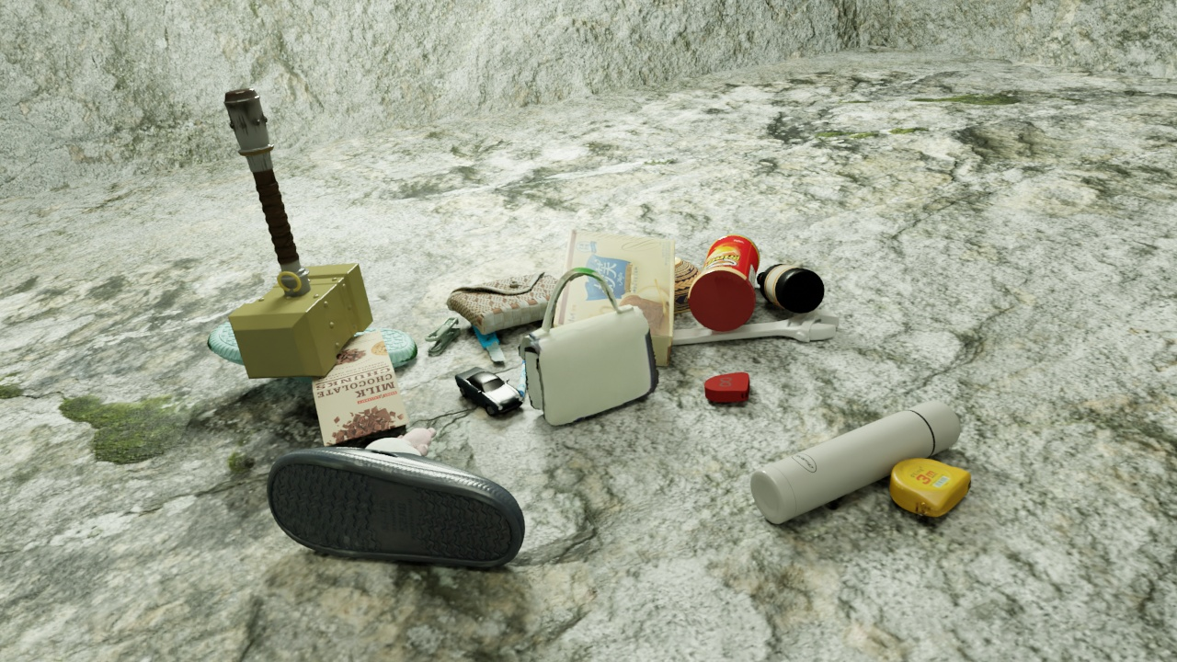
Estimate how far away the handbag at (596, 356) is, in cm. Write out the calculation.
Opposite edges: (578, 267), (578, 420)
Actual size parallel to the image plane ≈ 17.9 cm
Size in the image = 420 − 267 = 153 px
Focal length ≈ 840 px
Depth = focal length × actual size / size in the image = 840 × 17.9 / 153 = 98.3 cm
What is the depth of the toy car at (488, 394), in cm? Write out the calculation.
Opposite edges: (461, 372), (514, 410)
Actual size parallel to the image plane ≈ 8.0 cm
Size in the image = √((514 − 461)² + (410 − 372)²) = 65 px
Depth = focal length × actual size / size in the image = 840 × 8.0 / 65 = 103.4 cm
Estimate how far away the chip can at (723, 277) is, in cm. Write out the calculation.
Opposite edges: (725, 236), (724, 332)
Actual size parallel to the image plane ≈ 13.5 cm
Size in the image = √((725 − 724)² + (332 − 236)²) = 96 px
Depth = focal length × actual size / size in the image = 840 × 13.5 / 96 = 118.1 cm
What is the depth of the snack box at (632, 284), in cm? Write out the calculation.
Opposite edges: (659, 238), (659, 366)
Actual size parallel to the image plane ≈ 17.3 cm
Size in the image = 366 − 238 = 128 px
Depth = focal length × actual size / size in the image = 840 × 17.3 / 128 = 113.5 cm
